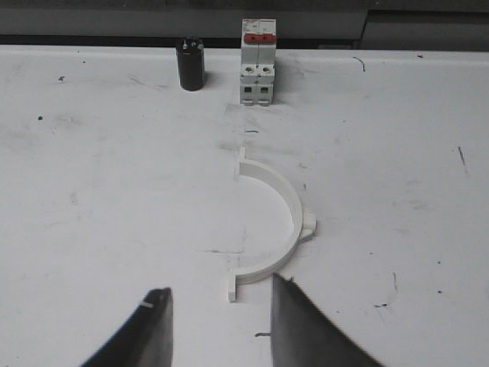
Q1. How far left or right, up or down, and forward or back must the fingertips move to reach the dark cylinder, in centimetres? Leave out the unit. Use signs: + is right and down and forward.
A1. (-3.5, -6.1, 38.6)

